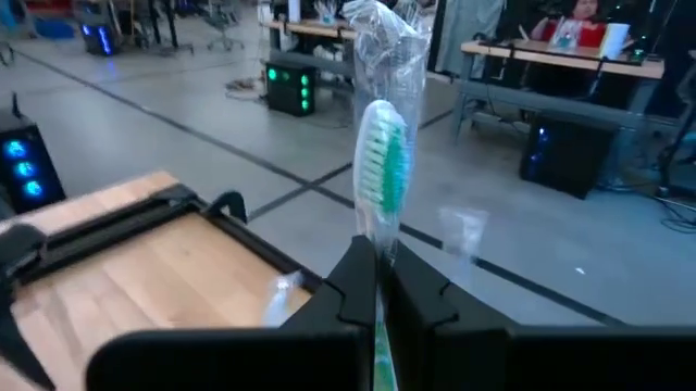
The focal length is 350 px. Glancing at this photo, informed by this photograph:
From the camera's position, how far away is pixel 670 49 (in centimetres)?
256.7

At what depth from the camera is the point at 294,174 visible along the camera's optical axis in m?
2.511

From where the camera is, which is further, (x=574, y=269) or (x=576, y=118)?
(x=576, y=118)

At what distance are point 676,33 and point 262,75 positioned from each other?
4.036 meters

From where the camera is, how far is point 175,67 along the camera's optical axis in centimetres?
501.7

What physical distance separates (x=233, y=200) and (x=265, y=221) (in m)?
1.442

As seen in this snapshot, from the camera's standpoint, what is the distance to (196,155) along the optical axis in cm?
270.2

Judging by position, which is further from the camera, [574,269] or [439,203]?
[439,203]

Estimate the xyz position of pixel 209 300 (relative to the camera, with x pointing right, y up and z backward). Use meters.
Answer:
(-0.179, -0.141, -0.459)

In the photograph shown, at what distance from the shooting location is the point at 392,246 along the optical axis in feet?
0.315

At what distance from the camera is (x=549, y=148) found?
241.2 centimetres

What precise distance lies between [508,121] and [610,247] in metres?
1.325

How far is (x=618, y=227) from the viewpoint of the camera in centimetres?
209.8

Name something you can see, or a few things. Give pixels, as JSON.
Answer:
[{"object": "wrapped green-bristled toothbrush", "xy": [380, 163]}]

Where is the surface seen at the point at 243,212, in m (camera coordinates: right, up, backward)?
(-0.187, -0.036, -0.641)

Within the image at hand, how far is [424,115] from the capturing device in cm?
376.5

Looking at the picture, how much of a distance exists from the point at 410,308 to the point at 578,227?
8.015 ft

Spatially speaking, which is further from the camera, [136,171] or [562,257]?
[136,171]
